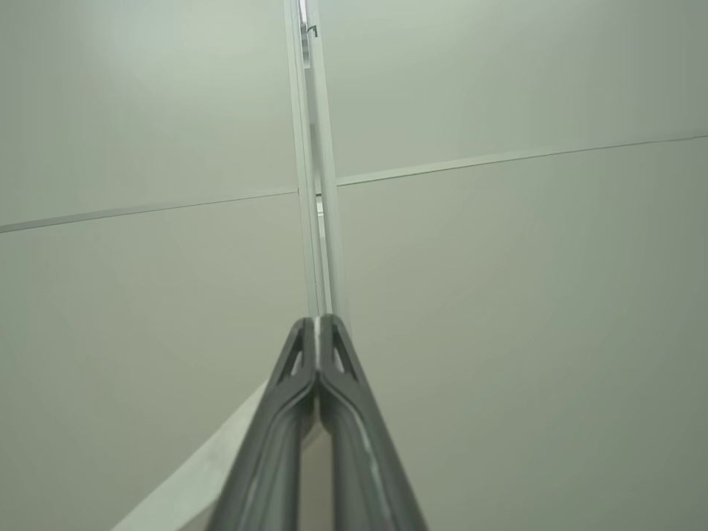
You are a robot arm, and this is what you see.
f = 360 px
Say whether the surface at <443, 341> sits closer to the lens than the surface at <328, 123> does. yes
Compare the depth of the surface at <495, 32> and the surface at <91, 465>; which is closer to the camera? Answer in a sentence. In the comparison between the surface at <495, 32> and the surface at <91, 465>, the closer to the camera is the surface at <91, 465>.
In this image, is the surface at <557, 209> over 46 cm away from the camera? yes
From the camera, how far is the surface at <46, 275> (centimetres)? Answer in a sentence. The range from the camera to the surface at <46, 275> is 71.8 cm.
Depth reading at the surface at <136, 230> (centimetres)? Tell me briefly. The depth at the surface at <136, 230> is 73.0 cm.
Tell me the distance between the surface at <443, 341> and the surface at <557, 209>. (in centimetres) Answer in a sentence. The Euclidean distance from the surface at <443, 341> to the surface at <557, 209> measures 30.7 cm.
I'm wondering how far the surface at <136, 230> is from the surface at <91, 465>. (in centimetres) Answer in a sentence. In the real scene, the surface at <91, 465> and the surface at <136, 230> are separated by 47.4 cm, point to point.
